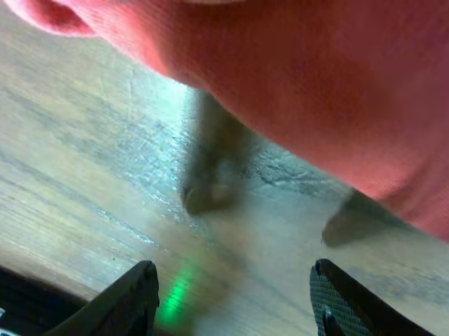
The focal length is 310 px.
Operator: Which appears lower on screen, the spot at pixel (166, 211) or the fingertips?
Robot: the fingertips
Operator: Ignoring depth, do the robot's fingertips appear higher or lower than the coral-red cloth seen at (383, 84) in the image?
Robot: lower
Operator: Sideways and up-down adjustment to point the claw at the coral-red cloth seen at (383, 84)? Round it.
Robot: 3 cm to the right and 6 cm up
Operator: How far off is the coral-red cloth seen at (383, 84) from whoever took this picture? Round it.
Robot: 6 cm
